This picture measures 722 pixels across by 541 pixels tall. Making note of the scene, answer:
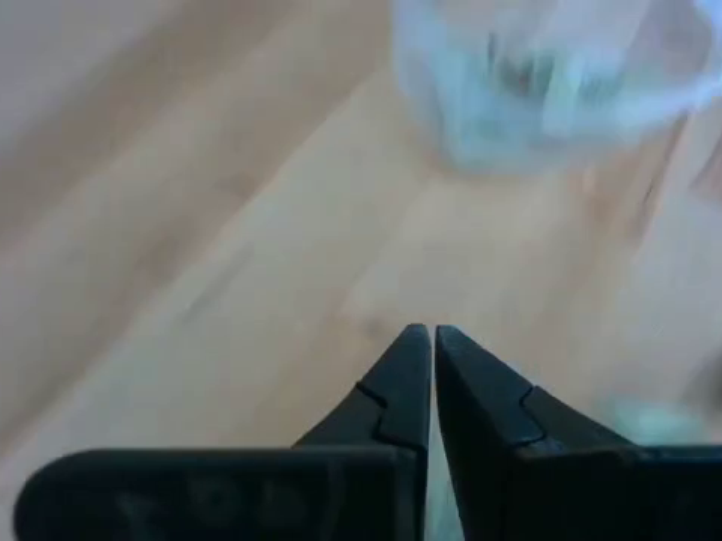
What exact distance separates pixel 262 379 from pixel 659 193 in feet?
0.60

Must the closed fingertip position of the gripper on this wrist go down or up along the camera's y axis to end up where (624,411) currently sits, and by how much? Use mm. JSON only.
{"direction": "down", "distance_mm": 30}

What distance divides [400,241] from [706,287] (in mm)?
129

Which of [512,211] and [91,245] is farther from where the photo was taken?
[512,211]

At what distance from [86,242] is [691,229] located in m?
0.23

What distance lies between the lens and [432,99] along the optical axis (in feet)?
0.67

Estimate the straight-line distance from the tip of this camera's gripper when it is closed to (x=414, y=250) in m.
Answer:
0.07

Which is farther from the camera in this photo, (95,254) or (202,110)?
(202,110)

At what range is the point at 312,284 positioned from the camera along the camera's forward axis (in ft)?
0.53

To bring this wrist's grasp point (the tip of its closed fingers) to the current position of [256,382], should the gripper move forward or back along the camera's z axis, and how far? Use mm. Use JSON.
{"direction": "forward", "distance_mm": 38}

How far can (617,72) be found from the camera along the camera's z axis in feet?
0.77

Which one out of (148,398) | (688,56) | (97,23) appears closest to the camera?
(148,398)

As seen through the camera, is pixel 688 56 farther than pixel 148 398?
Yes

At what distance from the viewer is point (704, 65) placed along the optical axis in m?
0.25

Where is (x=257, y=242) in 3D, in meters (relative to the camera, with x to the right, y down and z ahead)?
(-0.034, -0.009, 0.165)

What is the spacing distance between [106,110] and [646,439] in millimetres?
217

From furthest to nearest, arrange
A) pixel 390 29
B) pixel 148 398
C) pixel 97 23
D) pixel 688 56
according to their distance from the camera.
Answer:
pixel 688 56 > pixel 390 29 > pixel 97 23 > pixel 148 398

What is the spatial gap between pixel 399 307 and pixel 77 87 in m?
0.14

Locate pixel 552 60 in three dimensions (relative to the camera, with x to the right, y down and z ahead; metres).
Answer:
(0.092, -0.101, 0.228)

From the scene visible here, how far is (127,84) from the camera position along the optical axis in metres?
0.18

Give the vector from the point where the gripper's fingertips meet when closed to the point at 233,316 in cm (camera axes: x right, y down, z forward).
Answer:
(-5.7, -0.4, 4.5)

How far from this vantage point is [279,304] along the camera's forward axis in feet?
0.52

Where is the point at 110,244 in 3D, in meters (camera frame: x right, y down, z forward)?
(-0.077, -0.008, 0.156)

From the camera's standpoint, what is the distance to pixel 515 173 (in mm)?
197

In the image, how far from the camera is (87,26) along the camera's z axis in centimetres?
18.9

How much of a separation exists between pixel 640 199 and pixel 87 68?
224mm

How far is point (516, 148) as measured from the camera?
0.20 metres
